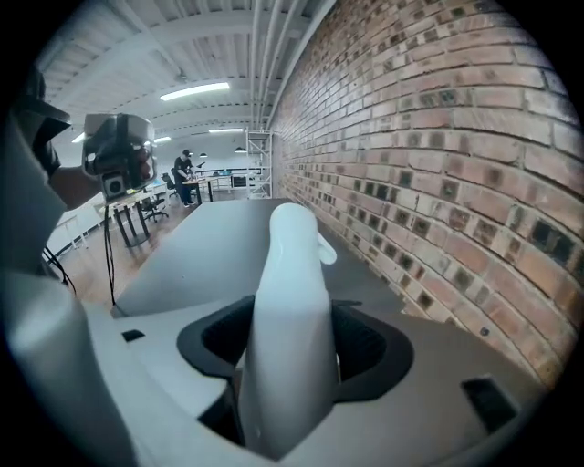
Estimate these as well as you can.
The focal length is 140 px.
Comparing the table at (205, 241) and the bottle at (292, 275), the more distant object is the table.
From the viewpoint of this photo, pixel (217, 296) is 30.4 centimeters away.
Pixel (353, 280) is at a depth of 38.0 centimeters.
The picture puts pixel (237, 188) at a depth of 493.9 centimeters.
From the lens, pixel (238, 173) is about 474.2 centimeters away.
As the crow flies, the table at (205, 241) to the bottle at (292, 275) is 57.5 centimeters.
